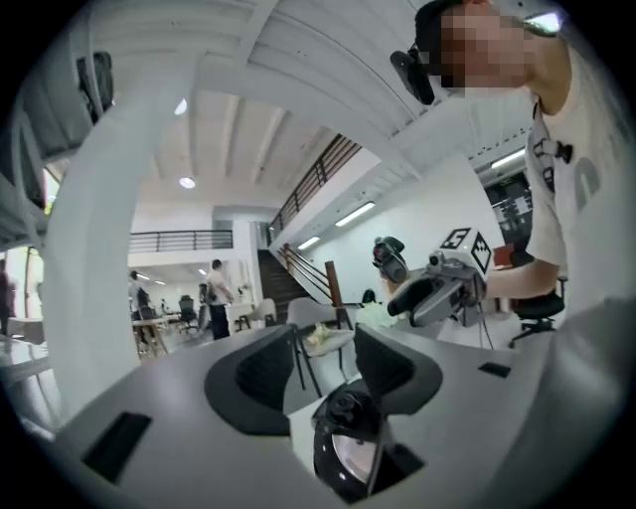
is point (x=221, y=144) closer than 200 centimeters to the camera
no

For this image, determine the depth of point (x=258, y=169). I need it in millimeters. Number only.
5633

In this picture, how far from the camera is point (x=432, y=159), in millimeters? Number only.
2179

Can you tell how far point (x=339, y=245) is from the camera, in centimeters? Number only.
452.9

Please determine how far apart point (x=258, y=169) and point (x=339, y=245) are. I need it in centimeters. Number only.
473.7

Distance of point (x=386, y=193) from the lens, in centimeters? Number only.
318.8

